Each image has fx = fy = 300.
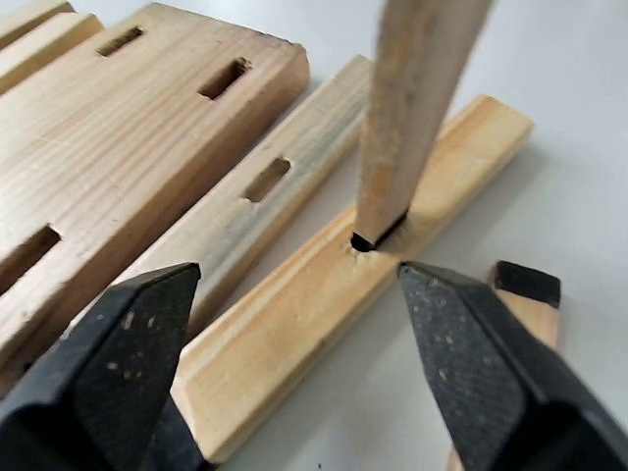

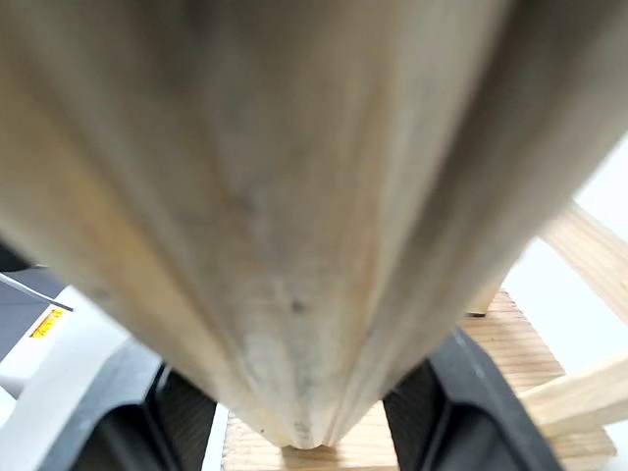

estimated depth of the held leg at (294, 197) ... 3.8 cm
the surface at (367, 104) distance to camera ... 3.4 cm
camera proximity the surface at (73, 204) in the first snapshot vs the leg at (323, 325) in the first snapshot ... the leg at (323, 325) in the first snapshot
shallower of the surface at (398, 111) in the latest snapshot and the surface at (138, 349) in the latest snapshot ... the surface at (398, 111) in the latest snapshot
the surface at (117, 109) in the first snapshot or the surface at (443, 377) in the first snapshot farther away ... the surface at (117, 109) in the first snapshot
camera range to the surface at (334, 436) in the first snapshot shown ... 10.8 cm
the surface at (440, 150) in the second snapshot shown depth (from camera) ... 3.6 cm
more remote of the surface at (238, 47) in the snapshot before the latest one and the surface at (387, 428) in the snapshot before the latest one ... the surface at (238, 47) in the snapshot before the latest one
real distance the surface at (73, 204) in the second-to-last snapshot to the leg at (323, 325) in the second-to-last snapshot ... 12.9 cm
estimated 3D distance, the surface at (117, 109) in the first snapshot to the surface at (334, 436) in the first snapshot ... 20.0 cm
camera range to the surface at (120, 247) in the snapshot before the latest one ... 13.6 cm
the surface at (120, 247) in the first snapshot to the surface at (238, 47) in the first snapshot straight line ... 14.6 cm
